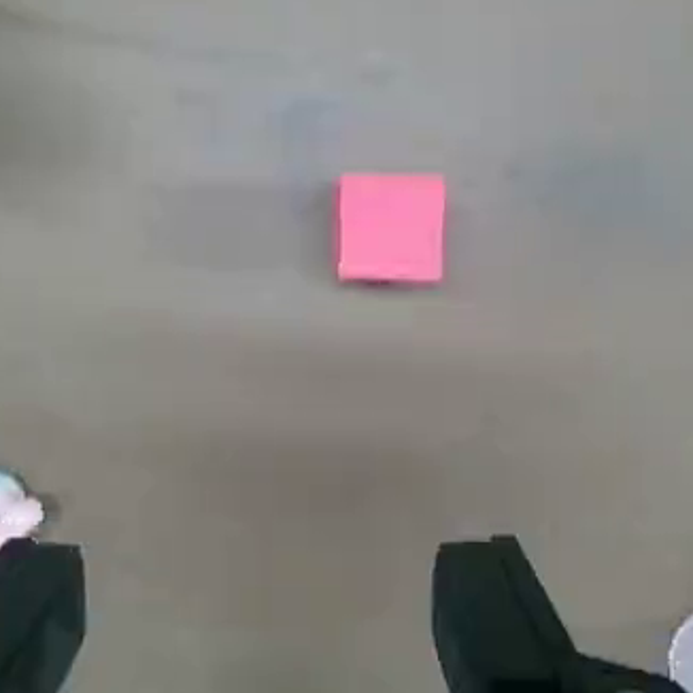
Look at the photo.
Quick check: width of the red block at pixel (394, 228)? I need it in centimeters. 6.4 cm.
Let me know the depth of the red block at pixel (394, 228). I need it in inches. 18.8 in.
